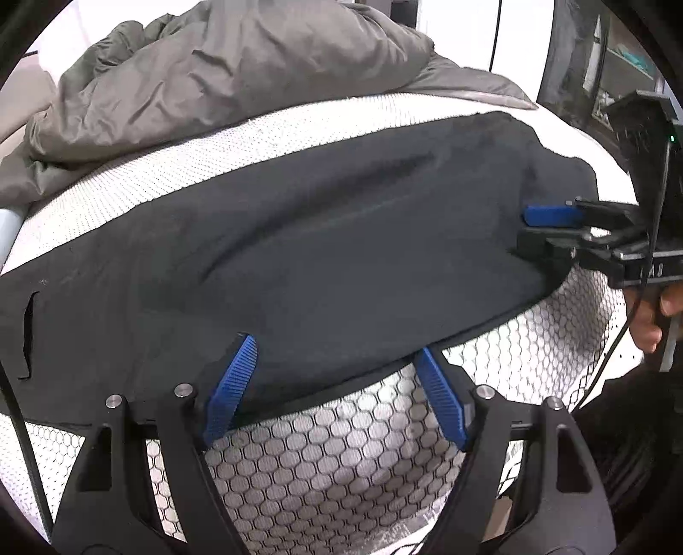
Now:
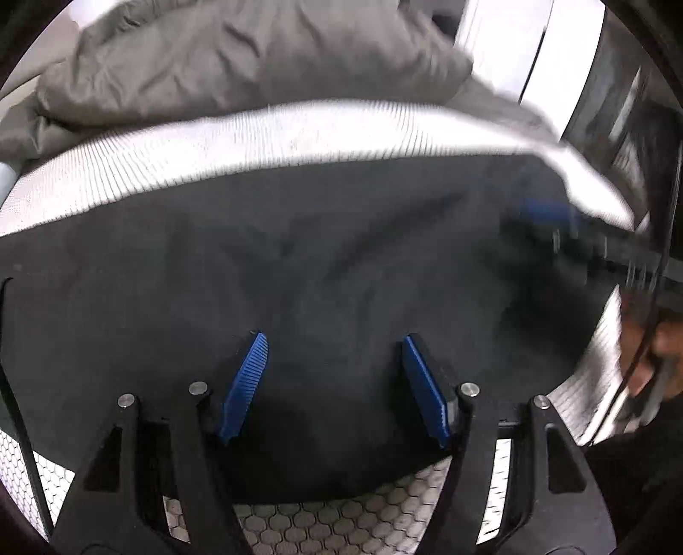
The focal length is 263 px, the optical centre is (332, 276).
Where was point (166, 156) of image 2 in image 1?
[163, 174]
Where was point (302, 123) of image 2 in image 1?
[281, 126]
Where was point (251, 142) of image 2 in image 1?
[237, 149]
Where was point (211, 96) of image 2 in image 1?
[195, 116]
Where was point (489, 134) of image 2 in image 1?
[458, 106]
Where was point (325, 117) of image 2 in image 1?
[300, 118]
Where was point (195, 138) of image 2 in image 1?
[187, 155]
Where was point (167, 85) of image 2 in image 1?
[153, 113]
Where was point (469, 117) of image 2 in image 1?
[436, 95]
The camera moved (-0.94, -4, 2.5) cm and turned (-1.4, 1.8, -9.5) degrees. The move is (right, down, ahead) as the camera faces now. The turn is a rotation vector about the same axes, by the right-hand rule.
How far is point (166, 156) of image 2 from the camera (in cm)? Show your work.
Same point in image 1: (163, 174)
Lens distortion: too large to triangulate
Depth: about 27.4 cm
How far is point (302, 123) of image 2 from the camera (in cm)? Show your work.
Same point in image 1: (281, 126)
Lens distortion: too large to triangulate
Depth: about 35.6 cm
